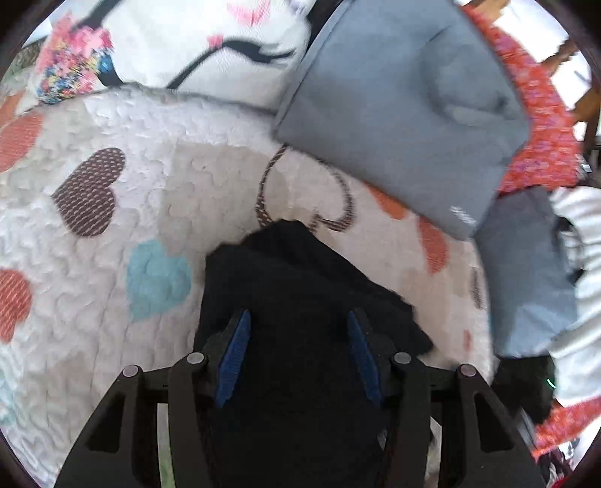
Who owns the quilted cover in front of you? I can't tell from the photo.
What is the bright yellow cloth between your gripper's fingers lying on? The cloth is black, not yellow; it's on a quilted cover.
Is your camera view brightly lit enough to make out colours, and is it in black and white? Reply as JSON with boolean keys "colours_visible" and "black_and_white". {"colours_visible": true, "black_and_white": false}
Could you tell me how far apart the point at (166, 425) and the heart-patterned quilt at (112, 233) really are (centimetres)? 14.1 cm
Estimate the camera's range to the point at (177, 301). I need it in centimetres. 13.9 cm
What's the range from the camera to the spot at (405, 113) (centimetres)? 20.2 cm
